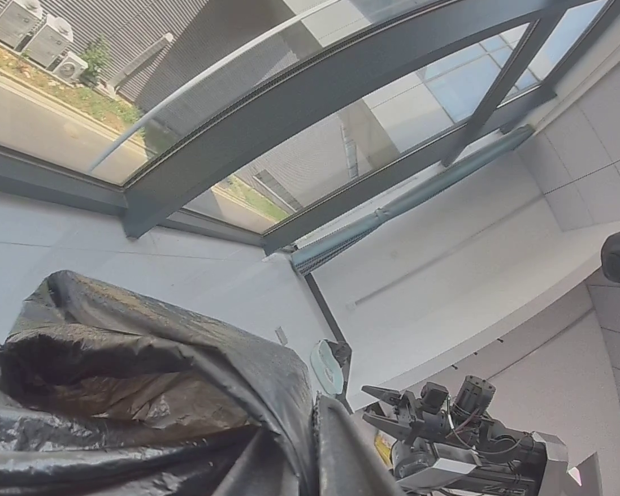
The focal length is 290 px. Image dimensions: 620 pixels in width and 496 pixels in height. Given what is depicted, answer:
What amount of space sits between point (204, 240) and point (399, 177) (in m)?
1.51

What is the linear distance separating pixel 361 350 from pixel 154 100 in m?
3.05

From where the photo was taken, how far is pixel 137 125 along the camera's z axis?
677 mm

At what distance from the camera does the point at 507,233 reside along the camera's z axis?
112.18 inches

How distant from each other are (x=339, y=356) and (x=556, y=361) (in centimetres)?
267.2

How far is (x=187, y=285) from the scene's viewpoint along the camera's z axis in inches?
42.95

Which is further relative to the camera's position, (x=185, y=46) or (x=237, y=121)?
(x=237, y=121)

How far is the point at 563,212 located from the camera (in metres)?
2.55

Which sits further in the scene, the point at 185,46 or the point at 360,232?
the point at 360,232

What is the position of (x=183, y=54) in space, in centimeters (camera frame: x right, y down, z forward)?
(-28.7, -44.7, 56.9)

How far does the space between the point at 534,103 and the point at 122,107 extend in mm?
2795

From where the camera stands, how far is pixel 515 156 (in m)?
2.86

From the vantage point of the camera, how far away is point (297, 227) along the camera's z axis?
227.9cm

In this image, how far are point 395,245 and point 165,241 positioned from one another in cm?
250.6

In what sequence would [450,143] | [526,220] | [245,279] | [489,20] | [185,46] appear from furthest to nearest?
1. [526,220]
2. [450,143]
3. [245,279]
4. [489,20]
5. [185,46]

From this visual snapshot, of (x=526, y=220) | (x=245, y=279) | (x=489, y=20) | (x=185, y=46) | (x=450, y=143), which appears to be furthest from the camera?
(x=526, y=220)

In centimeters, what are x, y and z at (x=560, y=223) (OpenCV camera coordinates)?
(276.8, -27.0, 265.3)

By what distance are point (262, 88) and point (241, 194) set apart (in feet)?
2.33

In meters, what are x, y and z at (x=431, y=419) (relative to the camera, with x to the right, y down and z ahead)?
(0.193, 0.270, 0.405)

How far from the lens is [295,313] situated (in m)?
2.28

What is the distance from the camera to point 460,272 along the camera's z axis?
2940 millimetres

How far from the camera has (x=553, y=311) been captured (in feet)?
9.17

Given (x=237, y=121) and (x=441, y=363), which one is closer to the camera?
(x=237, y=121)
